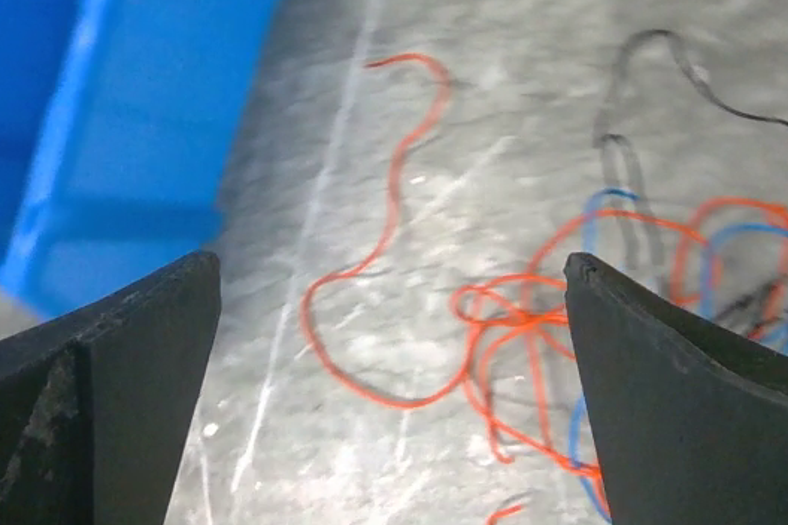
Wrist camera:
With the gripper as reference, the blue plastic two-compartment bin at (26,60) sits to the left.
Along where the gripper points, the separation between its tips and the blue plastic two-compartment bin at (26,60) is 8.0 in.
